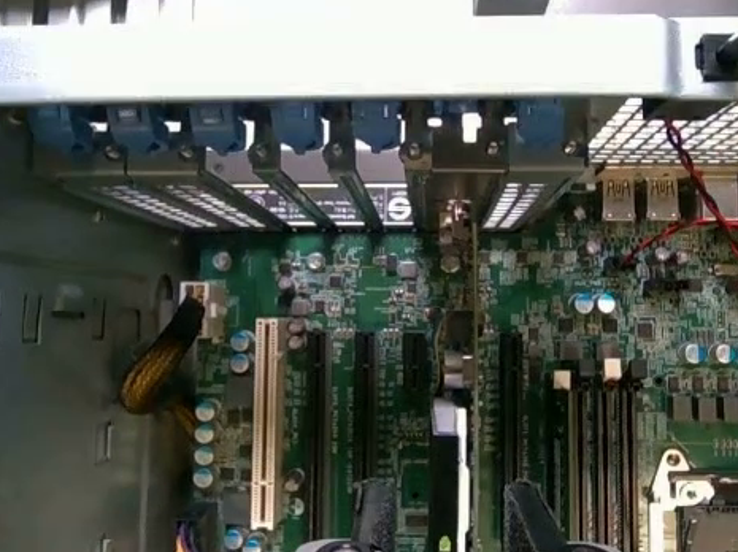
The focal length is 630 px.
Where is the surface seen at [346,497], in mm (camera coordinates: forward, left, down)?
(266, 9, 94)

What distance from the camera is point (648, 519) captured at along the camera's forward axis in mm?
253

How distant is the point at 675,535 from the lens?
0.25m

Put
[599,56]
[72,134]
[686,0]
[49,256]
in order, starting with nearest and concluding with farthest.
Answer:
[599,56] < [72,134] < [49,256] < [686,0]

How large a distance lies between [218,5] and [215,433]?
0.672 ft

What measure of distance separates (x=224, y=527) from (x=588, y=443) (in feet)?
0.51

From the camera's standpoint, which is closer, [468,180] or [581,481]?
[468,180]

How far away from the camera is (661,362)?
25.8cm

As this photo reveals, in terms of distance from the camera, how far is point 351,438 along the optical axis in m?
0.27

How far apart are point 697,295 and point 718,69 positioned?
0.17 meters

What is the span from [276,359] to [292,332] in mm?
13

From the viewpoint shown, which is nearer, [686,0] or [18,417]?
[18,417]

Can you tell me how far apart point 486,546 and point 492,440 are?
0.143 ft

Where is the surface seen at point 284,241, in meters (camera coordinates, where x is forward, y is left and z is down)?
(0.278, 0.037, -0.015)

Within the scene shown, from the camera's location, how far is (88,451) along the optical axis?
0.21 metres

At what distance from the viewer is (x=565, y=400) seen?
23.6cm

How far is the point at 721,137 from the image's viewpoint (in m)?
0.19

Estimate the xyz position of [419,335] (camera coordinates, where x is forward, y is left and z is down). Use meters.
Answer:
(0.264, -0.022, 0.025)

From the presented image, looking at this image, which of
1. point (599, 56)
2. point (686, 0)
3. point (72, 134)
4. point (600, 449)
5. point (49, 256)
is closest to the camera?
point (599, 56)

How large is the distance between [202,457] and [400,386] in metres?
0.09

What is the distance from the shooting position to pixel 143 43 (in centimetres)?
12.8

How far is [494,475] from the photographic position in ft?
0.85
